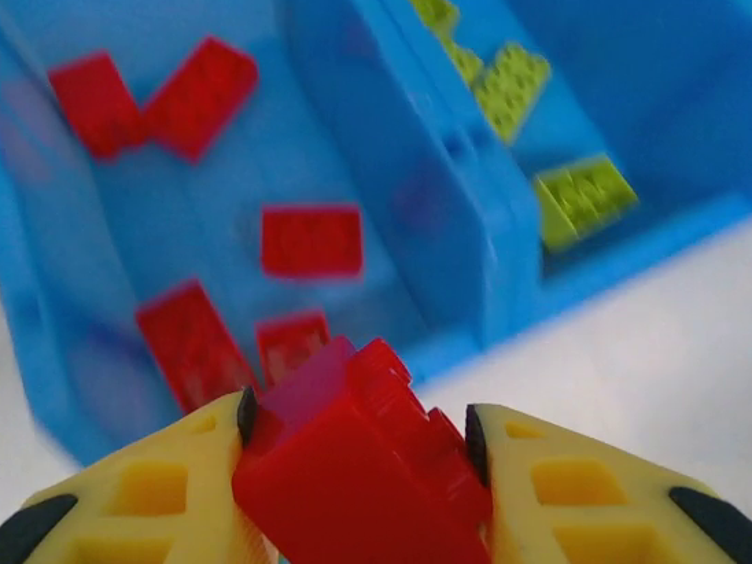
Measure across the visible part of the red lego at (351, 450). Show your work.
True span ≈ 3.1 cm
Opposite edges: (243, 450), (465, 450)
Span in the image = 465 - 243 = 222 px
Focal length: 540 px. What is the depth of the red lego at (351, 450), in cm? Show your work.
Depth = focal length × true span / span in the image = 540 × 3.1 / 222 = 7.5 cm
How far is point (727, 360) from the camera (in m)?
0.28
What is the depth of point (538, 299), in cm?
22.3
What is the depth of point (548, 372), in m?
0.27
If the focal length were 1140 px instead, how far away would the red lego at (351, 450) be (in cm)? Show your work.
Depth = focal length × true span / span in the image = 1140 × 3.1 / 222 = 15.9 cm
